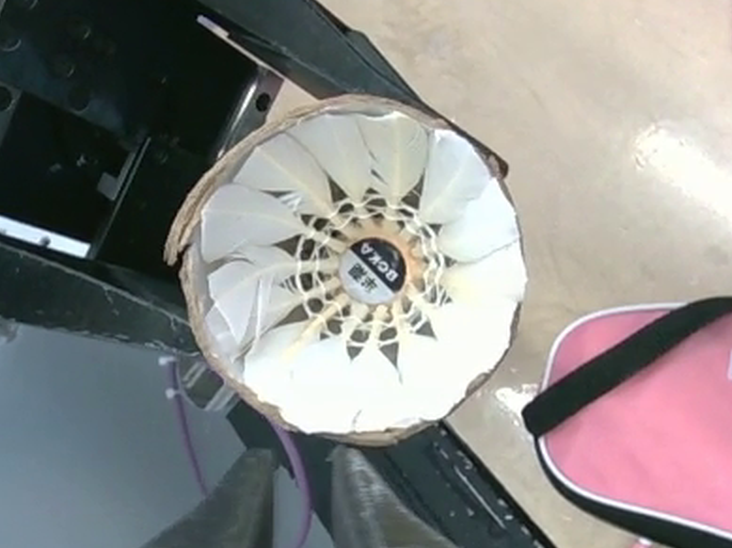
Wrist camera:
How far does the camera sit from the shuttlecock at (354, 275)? About 6.5 inches.
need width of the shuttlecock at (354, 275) About 2.6 inches.
